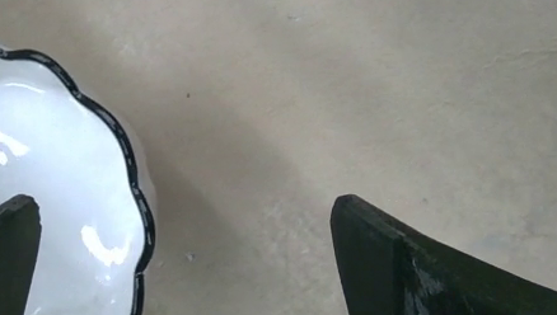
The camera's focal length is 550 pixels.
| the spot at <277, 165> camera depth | 315 millimetres |
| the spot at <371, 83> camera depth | 296 millimetres |
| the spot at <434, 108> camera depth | 292 millimetres |
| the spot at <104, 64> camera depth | 326 millimetres |
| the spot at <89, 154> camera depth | 214 millimetres |
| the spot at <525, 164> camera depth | 288 millimetres |
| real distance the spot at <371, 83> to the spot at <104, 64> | 158 millimetres |
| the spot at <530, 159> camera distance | 287 millimetres |
